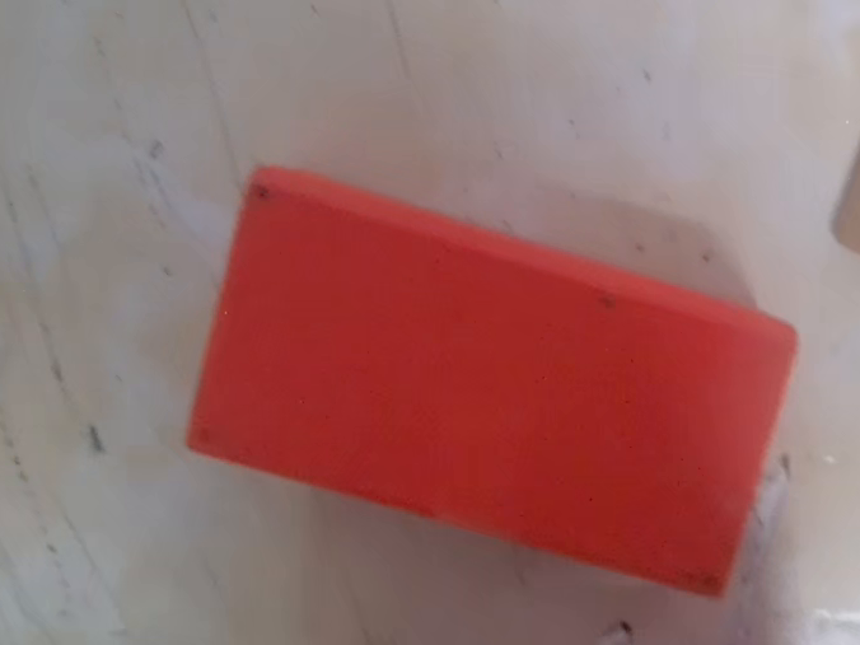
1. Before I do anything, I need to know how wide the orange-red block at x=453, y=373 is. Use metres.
0.029 metres
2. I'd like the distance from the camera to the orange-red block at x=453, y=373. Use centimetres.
9.0 centimetres
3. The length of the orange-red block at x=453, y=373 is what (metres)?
0.059 metres
